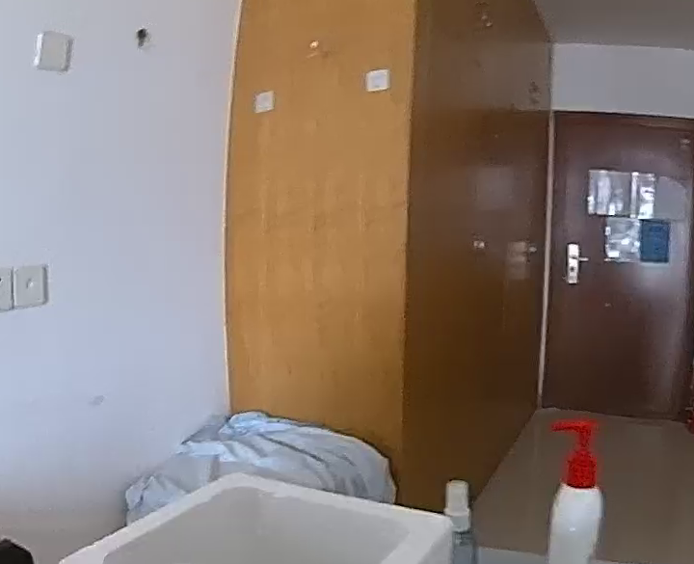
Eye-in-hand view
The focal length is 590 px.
More than 2 m between the camera and point <582, 270>? Answer: Yes.
From point <80, 229>, how far is point <553, 540> (m)? No need to be exact. Answer: 1.3 m.
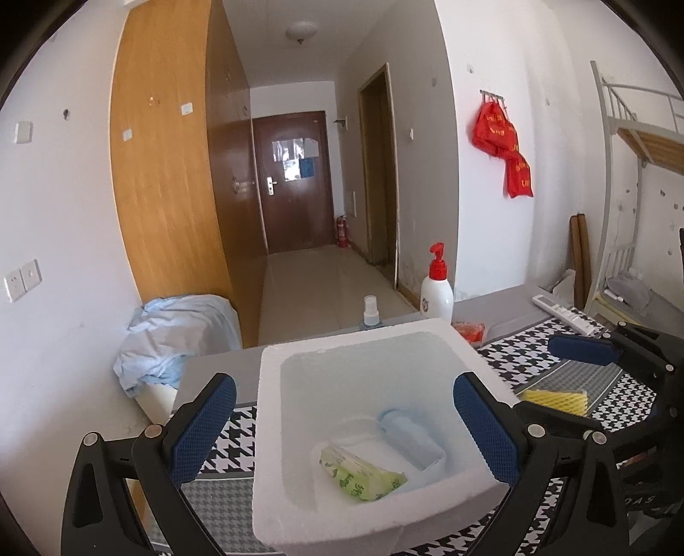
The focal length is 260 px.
More than 0.21 m between the camera and point <526, 361>? Answer: Yes.
From point <305, 235>, how far is point <477, 98> (m)? No need to be exact. Answer: 3.1 m.
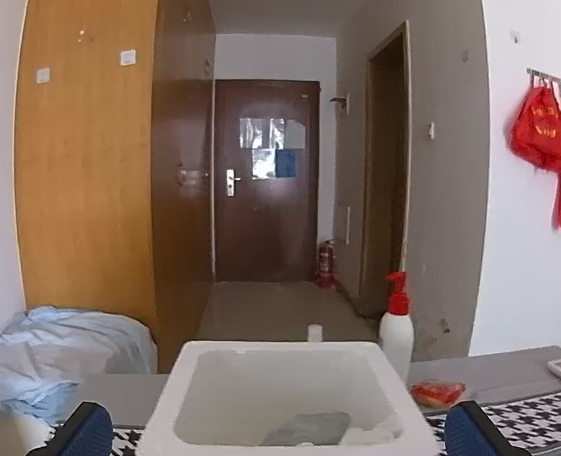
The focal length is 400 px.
More than 5 m between the camera and point <387, 167>? Answer: No.
From point <181, 159>, how far is point <417, 301> (m)? No need to be exact. Answer: 1.5 m.
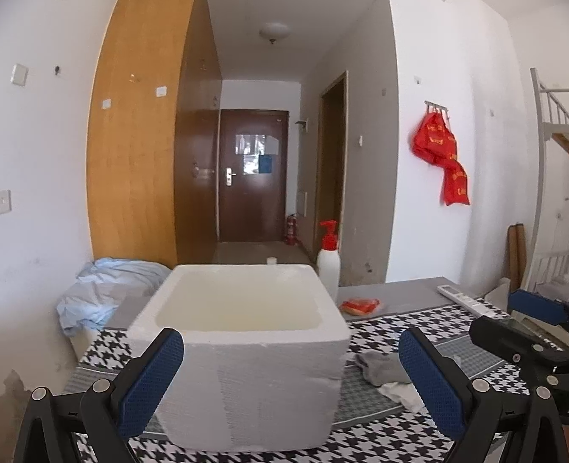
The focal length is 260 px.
More than 2.4 m between the camera and point <266, 227>? Answer: Yes.
From point <475, 333>, how far is point <171, 71> (m)? No need to be exact. Answer: 1.6 m.
